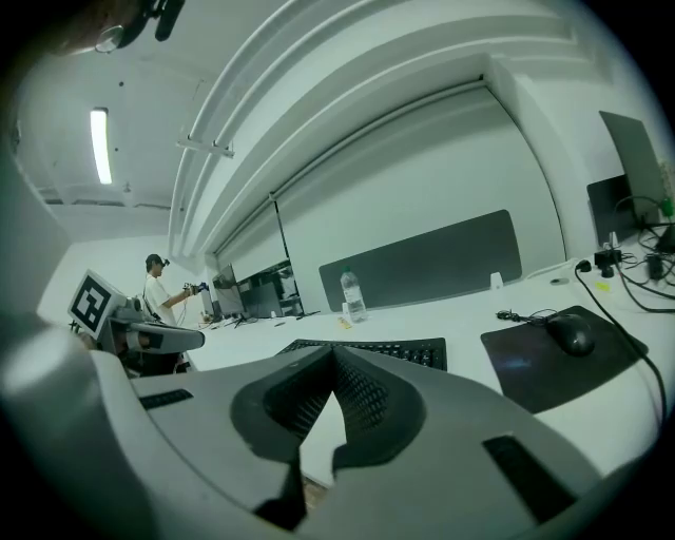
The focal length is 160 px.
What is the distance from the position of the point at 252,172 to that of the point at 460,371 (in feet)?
5.530

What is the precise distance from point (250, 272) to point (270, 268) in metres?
0.425

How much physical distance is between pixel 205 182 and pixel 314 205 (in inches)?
41.86

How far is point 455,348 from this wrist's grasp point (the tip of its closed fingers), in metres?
0.295

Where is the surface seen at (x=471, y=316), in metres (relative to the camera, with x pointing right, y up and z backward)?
(0.343, -0.126, -0.326)

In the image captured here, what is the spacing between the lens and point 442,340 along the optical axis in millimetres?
268

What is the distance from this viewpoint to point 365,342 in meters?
0.364

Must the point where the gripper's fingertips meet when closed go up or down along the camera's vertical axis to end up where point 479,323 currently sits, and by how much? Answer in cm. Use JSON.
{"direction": "down", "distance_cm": 7.7}

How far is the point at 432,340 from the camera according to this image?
0.919ft

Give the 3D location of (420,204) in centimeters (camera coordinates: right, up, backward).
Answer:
(42.6, 32.7, -73.6)

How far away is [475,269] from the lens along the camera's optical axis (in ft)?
1.437

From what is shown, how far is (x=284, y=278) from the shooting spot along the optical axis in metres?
1.367

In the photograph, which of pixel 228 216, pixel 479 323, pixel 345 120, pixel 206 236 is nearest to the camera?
pixel 479 323

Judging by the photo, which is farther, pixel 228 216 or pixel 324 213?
pixel 228 216

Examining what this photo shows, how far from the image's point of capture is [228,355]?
0.524 metres

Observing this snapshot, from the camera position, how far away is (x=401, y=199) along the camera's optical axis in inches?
30.90

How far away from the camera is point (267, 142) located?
940mm

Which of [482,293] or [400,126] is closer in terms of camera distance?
[482,293]

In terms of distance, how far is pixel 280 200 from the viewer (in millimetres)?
1292

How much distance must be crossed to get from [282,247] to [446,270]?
1219 millimetres

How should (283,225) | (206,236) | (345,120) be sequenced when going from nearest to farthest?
(345,120) → (283,225) → (206,236)

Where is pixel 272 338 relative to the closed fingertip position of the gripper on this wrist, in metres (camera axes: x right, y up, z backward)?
(-0.283, -0.263, -0.547)

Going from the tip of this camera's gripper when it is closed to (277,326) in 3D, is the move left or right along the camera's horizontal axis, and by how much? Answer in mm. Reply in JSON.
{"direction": "left", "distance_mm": 325}

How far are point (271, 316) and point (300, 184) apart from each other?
3.356ft

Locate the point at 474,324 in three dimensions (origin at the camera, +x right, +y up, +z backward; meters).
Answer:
(0.317, -0.132, -0.292)

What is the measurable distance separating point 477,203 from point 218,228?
235.0 centimetres

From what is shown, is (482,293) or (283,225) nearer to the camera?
(482,293)
